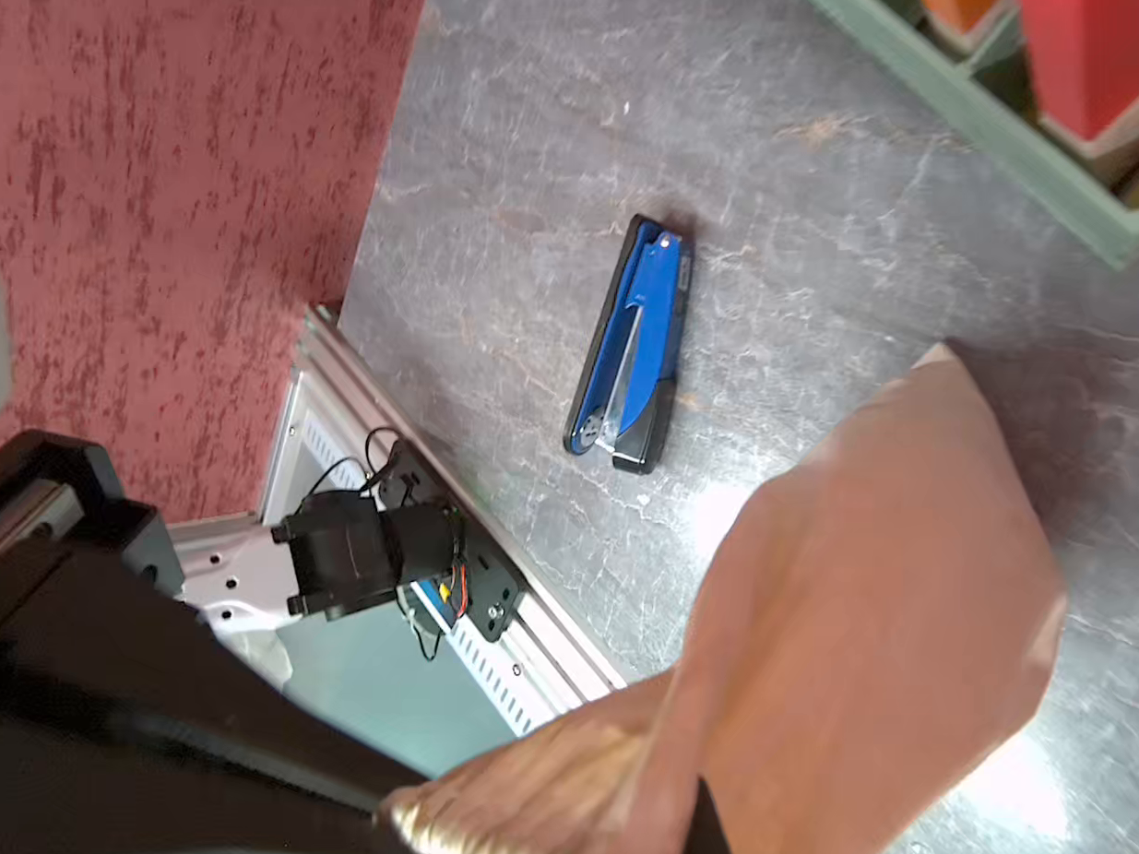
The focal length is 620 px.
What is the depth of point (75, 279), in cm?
52.5
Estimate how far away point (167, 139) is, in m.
0.51
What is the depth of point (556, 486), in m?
0.49
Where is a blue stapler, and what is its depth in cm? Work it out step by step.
Position in the image: (621, 411)
Edge pixels: (595, 331), (677, 356)
Size in pixels = √((677 − 595)² + (356 − 331)²) = 86 px
Physical size ≈ 5.5 cm
Distance from the camera = focal length × physical size / size in pixels = 620 × 5.5 / 86 = 39.7 cm
